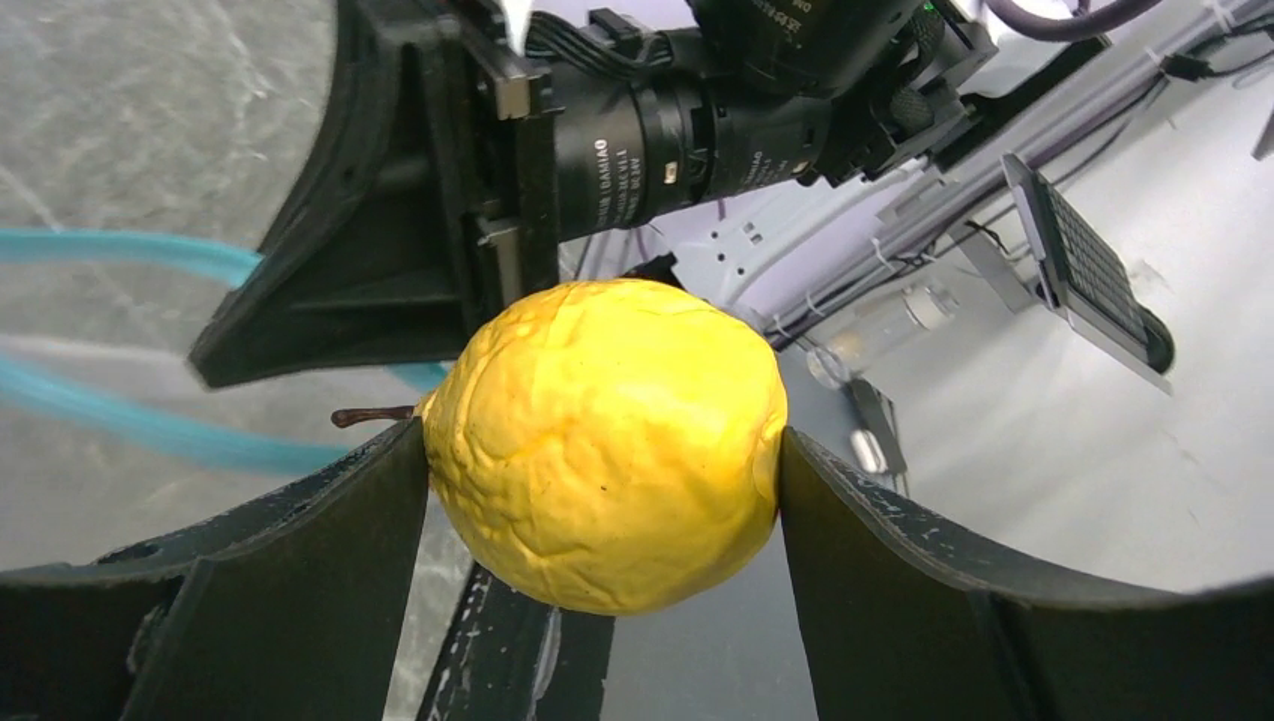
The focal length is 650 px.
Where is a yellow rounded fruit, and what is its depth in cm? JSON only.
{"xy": [603, 412], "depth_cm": 11.4}
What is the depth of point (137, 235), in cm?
41.4
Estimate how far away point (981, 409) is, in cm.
119.3
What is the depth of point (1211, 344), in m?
1.02
